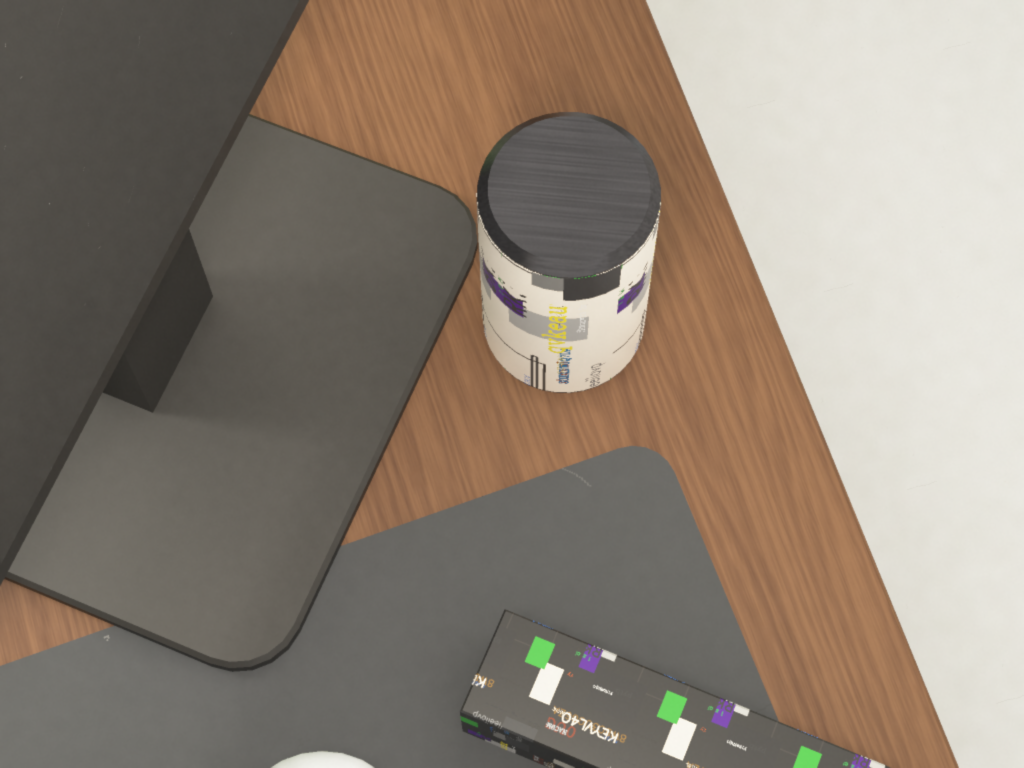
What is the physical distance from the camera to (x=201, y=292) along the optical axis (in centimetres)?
82.1

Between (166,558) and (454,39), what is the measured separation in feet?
0.86

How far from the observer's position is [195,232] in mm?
848

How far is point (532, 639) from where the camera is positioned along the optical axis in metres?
0.76

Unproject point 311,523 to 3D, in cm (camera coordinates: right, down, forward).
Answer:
(-7.8, 5.4, 80.3)

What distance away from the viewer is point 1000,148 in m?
1.65

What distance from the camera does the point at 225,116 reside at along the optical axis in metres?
0.74

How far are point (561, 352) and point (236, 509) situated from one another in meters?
0.14

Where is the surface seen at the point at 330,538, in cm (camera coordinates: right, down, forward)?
(-7.1, 6.0, 80.0)

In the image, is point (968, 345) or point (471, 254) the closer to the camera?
point (471, 254)

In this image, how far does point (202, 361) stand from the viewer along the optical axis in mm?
828

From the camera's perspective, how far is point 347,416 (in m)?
0.82

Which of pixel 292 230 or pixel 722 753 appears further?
pixel 292 230

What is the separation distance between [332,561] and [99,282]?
17.3 cm

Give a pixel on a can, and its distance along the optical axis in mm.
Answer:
(566, 249), 723 mm

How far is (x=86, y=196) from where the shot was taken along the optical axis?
643mm

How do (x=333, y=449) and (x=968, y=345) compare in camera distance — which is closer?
(x=333, y=449)

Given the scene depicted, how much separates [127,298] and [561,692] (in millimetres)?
211
